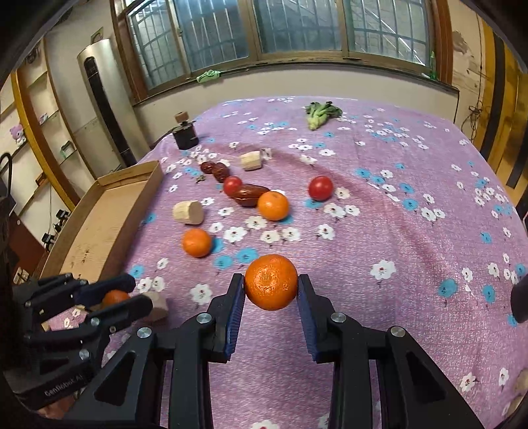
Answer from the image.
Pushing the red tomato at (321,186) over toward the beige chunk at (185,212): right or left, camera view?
Left
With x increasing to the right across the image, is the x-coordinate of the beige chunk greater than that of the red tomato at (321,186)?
No
